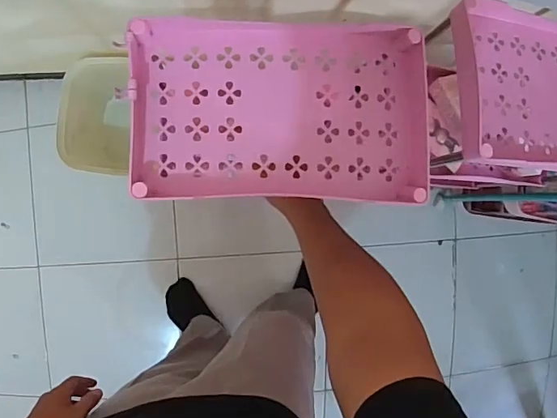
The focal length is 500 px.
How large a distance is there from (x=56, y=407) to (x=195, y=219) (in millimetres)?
839

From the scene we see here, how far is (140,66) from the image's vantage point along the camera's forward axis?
1.599 feet

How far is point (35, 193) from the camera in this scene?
1.249 metres

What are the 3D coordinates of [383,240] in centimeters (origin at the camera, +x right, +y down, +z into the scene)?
(29.9, 8.4, 138.9)

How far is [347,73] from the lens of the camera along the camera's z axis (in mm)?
523

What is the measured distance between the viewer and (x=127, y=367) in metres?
1.280

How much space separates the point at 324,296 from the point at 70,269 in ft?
3.285

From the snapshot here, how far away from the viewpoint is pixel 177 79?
0.497 metres

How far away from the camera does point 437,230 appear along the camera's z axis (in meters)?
1.386

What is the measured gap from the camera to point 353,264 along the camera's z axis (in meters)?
0.499

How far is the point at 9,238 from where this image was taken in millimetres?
1247

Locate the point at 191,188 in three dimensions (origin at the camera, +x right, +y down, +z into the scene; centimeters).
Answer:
(-8.9, -2.1, 50.6)

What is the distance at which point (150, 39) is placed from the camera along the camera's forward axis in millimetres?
487

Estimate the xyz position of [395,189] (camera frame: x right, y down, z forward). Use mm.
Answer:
(130, -22, 539)
